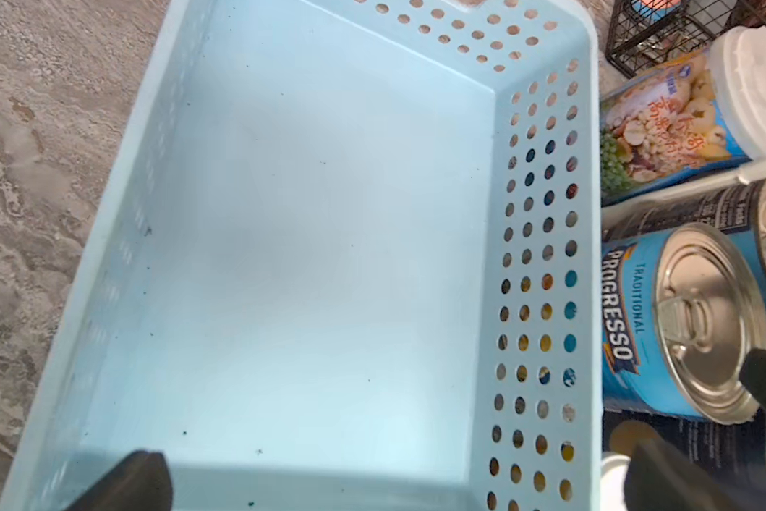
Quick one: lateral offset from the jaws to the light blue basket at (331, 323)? Left 3.5 cm.
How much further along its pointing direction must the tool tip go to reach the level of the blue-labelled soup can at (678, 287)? 11.5 cm.
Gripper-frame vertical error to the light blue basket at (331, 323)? Down 8.4 cm.
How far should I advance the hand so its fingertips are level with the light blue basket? 13.0 cm.
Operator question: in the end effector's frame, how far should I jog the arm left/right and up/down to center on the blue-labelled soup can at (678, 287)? Right 12.7 cm, down 5.1 cm.
